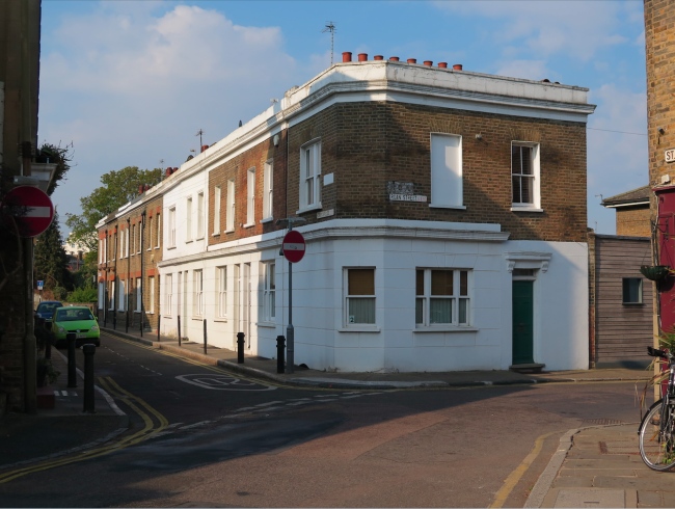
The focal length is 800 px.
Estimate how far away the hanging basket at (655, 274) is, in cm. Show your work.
Endpoints: (640, 272), (671, 273)
Real size ~ 38.6 cm
Size in the image = sqrt((671 - 640)**2 + (273 - 272)**2) = 31 px
Depth = focal length * real size / size in the image = 800 * 38.6 / 31 = 996.1 cm
